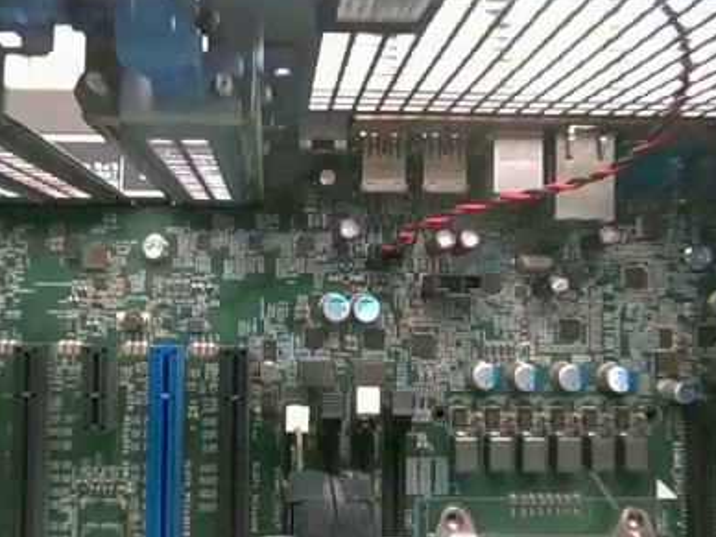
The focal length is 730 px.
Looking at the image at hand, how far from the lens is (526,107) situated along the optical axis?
192mm

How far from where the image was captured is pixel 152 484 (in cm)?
21.1

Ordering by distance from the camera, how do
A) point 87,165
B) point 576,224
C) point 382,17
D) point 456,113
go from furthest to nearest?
point 576,224, point 456,113, point 87,165, point 382,17

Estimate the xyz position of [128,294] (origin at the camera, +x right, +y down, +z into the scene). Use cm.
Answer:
(-7.1, 0.8, 22.0)

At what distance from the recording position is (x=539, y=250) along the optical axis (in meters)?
0.235

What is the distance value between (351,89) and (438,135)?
50 mm

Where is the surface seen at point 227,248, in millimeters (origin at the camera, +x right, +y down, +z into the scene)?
(-41, -6, 224)

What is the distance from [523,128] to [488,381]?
0.247 feet

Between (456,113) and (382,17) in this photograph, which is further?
(456,113)

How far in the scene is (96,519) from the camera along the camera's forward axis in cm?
21.7

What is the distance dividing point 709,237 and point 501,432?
0.092m

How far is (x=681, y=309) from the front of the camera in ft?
0.787

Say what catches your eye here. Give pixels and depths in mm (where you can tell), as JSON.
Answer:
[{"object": "green motherboard", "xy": [257, 281], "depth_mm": 225}, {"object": "red twisted wire", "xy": [569, 179]}]

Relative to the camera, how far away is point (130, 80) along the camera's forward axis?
0.114 metres

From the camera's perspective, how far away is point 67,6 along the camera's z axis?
0.352 feet

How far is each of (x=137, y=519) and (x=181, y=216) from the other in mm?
94

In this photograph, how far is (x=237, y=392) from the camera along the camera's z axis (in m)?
0.215

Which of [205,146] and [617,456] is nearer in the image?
[205,146]
